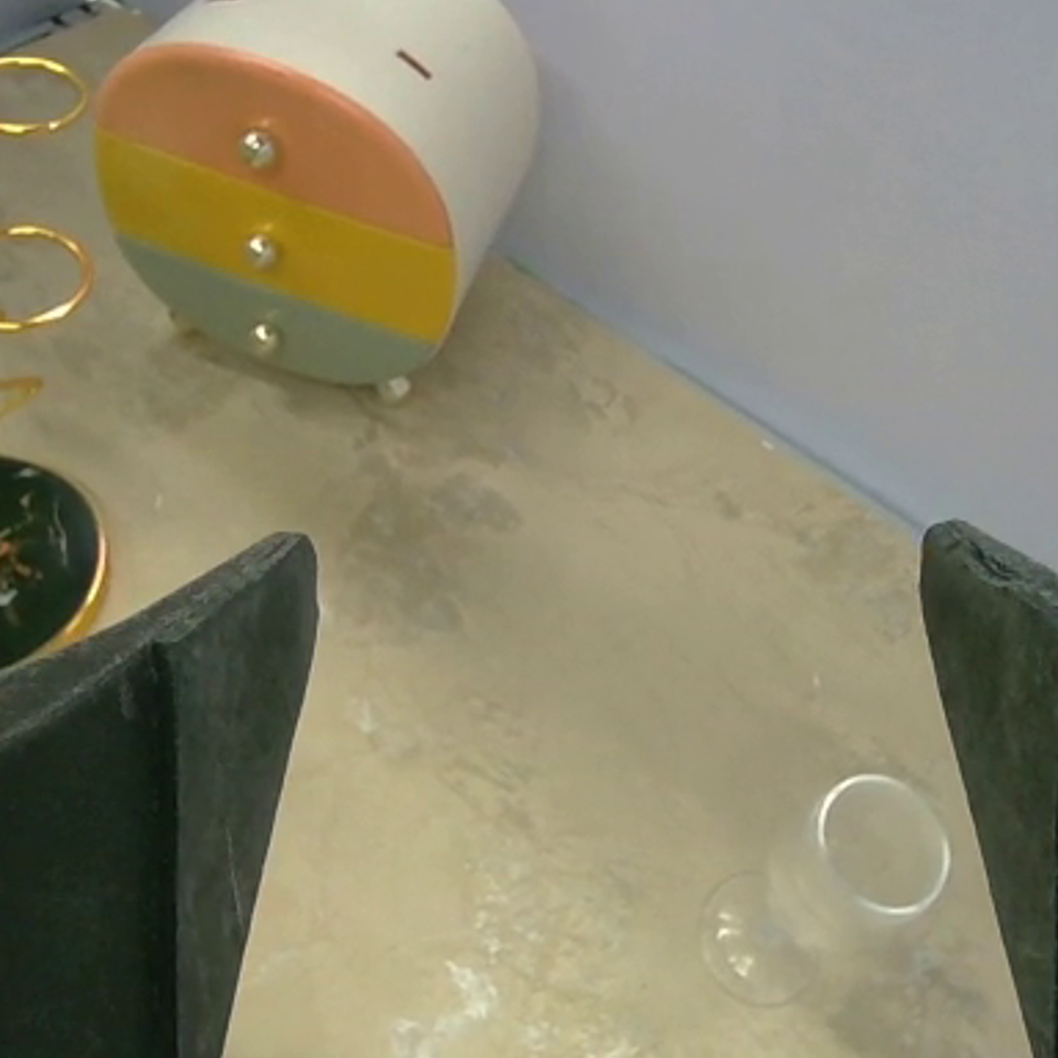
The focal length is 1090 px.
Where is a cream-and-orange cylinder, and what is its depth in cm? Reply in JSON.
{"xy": [318, 141], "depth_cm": 57.9}
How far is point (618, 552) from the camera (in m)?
0.725
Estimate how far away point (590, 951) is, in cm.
57.3
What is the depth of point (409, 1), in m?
0.629
